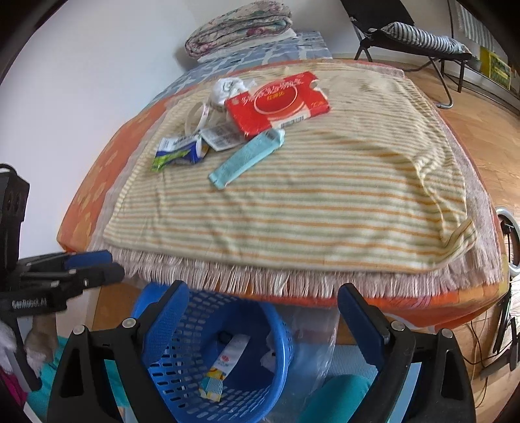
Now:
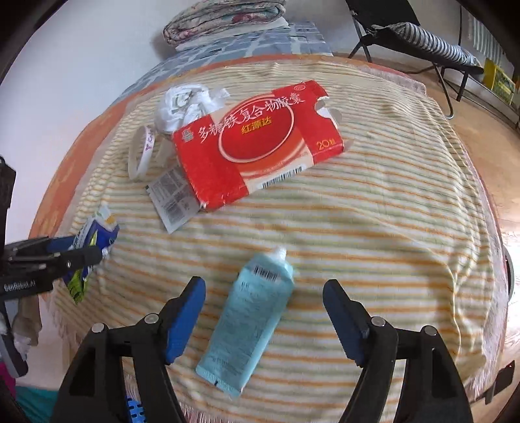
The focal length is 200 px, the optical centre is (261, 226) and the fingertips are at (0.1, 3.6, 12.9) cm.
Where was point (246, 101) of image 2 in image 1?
[268, 84]
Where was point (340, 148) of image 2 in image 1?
[327, 107]
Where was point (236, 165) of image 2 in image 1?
[265, 115]
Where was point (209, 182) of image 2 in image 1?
[249, 123]
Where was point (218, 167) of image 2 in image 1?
[254, 116]
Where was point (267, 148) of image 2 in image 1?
[282, 107]
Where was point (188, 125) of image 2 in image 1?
[235, 96]
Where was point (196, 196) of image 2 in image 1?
[241, 130]
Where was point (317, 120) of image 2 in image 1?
[311, 92]
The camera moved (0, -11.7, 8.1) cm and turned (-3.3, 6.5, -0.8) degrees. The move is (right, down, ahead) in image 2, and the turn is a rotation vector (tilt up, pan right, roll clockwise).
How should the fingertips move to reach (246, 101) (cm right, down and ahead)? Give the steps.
In image 1: (268, 84)
Lens distortion: too large to triangulate
Estimated depth ~ 15.2 cm
Right of the camera ~ -1.3 cm
Down from the camera ~ -11.0 cm
Offset = (right, down, depth) - fingertips = (-1.3, -11.0, 15.2) - (0.1, 3.6, 12.9) = (-1.4, -14.6, 2.3) cm
Between the fingers? no
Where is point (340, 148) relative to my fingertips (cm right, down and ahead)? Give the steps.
In image 1: (327, 107)
Lens distortion: too large to triangulate
Estimated depth ~ 16.1 cm
Right of the camera ~ 7.2 cm
Down from the camera ~ -7.0 cm
Offset = (right, down, depth) - fingertips = (7.2, -7.0, 16.1) - (0.1, 3.6, 12.9) = (7.1, -10.6, 3.2) cm
Between the fingers? no
